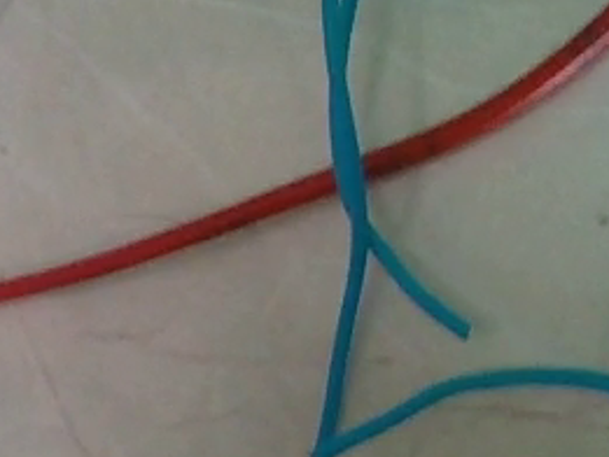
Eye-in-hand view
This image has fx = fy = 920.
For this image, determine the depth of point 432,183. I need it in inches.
The camera is 4.3 in from point 432,183.
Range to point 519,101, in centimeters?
10.5 cm or so.
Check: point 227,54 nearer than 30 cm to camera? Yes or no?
yes
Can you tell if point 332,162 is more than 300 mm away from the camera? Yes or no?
no
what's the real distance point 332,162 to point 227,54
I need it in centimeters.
Estimated: 2.1 cm.
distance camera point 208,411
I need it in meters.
0.120 m or so.
